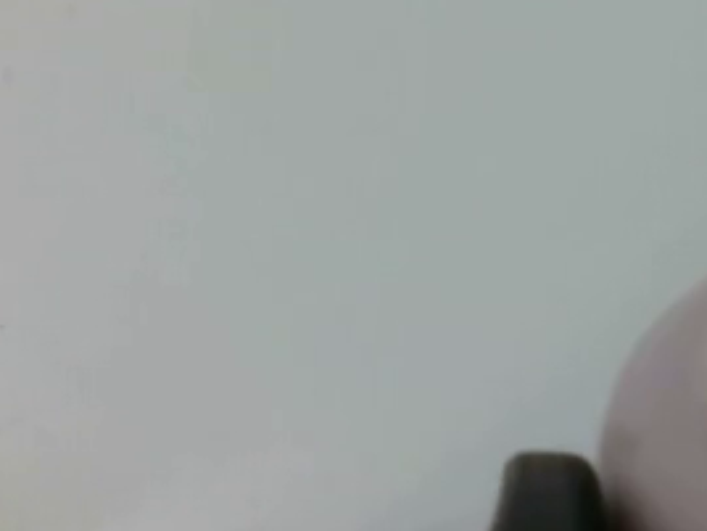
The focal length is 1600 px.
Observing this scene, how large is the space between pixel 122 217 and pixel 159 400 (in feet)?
0.925

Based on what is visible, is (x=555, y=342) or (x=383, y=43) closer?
(x=383, y=43)

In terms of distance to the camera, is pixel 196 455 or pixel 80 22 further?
pixel 196 455

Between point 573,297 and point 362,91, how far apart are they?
0.526 metres

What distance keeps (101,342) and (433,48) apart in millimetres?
315

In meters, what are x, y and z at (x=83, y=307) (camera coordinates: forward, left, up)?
(1.082, 0.177, -0.027)

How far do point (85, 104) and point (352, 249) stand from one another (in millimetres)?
353

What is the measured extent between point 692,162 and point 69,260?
1.935 ft

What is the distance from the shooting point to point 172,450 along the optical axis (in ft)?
4.404

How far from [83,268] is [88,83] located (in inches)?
7.56

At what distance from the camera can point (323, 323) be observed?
1.282m

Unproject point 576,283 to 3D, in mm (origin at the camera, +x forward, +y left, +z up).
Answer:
(1466, -205, -18)

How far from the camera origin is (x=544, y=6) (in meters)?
1.050

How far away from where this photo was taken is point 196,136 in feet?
3.200

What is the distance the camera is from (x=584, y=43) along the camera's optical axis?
1.115m

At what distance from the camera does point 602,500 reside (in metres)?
0.107

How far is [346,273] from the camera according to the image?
1.233 metres

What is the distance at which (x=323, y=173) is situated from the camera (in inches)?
42.81

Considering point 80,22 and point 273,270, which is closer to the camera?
point 80,22

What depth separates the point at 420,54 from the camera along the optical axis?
3.353ft

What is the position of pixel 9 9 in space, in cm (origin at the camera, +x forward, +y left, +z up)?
(79.8, 16.8, 12.6)
